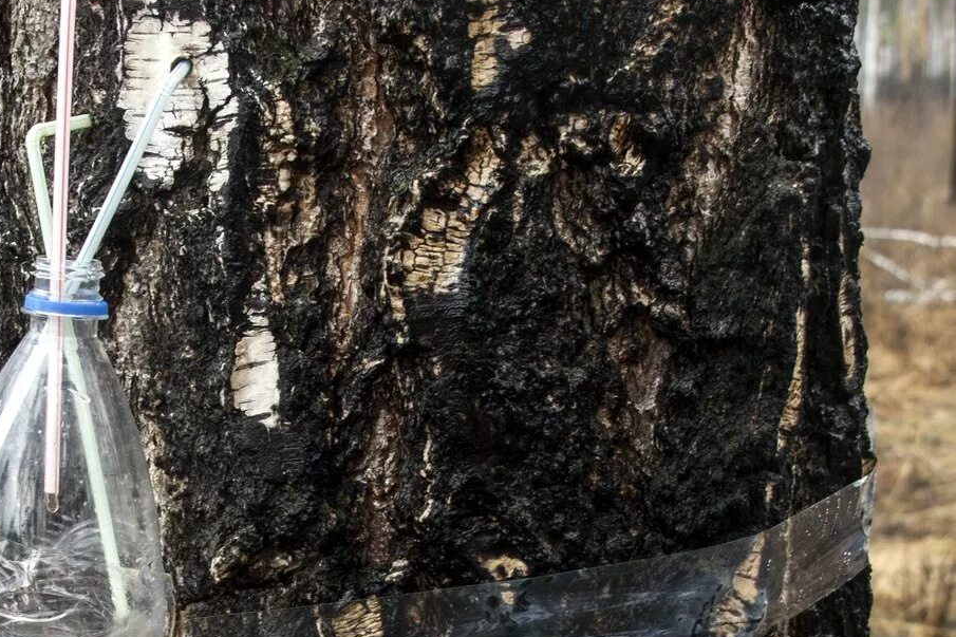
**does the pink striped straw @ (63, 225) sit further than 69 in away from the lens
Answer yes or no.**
No.

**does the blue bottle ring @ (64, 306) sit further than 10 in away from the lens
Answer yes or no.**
Yes.

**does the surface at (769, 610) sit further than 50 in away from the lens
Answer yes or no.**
No.

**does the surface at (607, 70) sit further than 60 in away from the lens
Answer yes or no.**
No.

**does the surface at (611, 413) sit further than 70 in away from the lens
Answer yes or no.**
No.

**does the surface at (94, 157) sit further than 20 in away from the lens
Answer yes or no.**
Yes.

